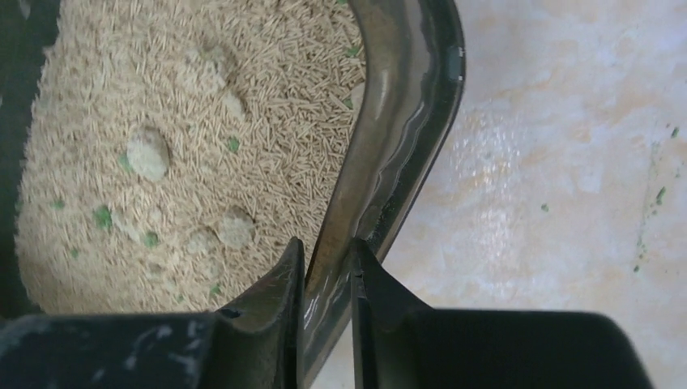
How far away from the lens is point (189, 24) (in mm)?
197

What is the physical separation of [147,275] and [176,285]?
0.022m

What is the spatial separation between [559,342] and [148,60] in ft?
0.793

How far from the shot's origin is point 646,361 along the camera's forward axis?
21.5 cm

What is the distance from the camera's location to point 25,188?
24.3cm

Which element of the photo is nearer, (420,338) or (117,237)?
(420,338)

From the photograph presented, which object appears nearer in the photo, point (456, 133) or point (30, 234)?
point (456, 133)

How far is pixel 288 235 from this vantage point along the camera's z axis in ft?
0.730

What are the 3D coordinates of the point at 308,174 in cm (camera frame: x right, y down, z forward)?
(-2.1, -1.3, 21.0)

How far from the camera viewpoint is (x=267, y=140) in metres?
0.206

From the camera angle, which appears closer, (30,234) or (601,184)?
(601,184)

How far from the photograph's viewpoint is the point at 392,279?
4.07 inches

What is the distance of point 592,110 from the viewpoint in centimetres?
19.4

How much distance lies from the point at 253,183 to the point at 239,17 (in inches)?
3.67

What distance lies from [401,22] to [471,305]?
6.92 inches

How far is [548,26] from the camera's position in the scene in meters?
0.190

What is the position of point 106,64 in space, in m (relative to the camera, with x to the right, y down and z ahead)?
(-0.147, -0.082, 0.214)

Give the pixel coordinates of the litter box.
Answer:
[410, 113]
